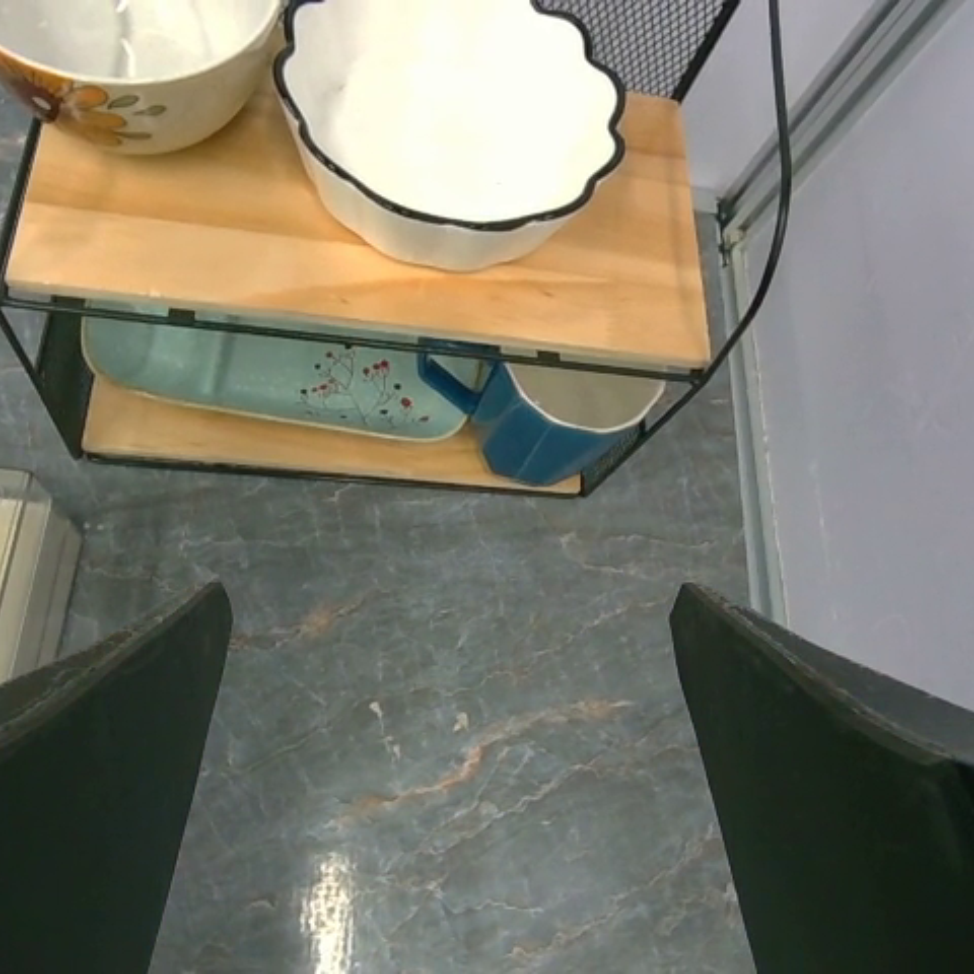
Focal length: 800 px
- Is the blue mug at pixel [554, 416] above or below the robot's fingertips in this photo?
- Above.
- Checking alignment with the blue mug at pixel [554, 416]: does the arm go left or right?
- Right.
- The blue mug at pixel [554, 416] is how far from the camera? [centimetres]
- 36.8 cm.
